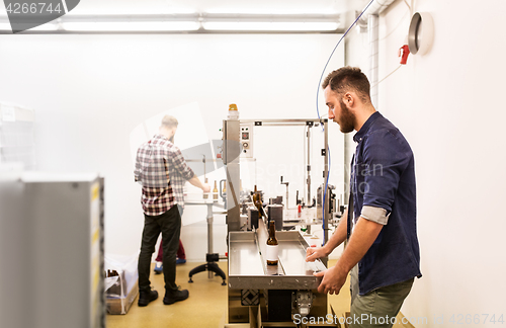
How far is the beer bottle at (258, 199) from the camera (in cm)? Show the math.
Edges: (255, 185), (260, 217)
True size ≈ 22.8 cm
Apparent size = sqrt((260 - 255)^2 + (217 - 185)^2) = 32 px
Focal length ≈ 350 px
Distance = focal length * true size / apparent size = 350 * 22.8 / 32 = 249.4 cm
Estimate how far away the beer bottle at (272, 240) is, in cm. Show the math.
Edges: (272, 220), (272, 265)
True size ≈ 21.7 cm
Apparent size = 265 - 220 = 45 px
Distance = focal length * true size / apparent size = 350 * 21.7 / 45 = 168.8 cm
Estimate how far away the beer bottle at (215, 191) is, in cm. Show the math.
Edges: (215, 180), (215, 200)
True size ≈ 21.2 cm
Apparent size = 200 - 180 = 20 px
Distance = focal length * true size / apparent size = 350 * 21.2 / 20 = 371.0 cm
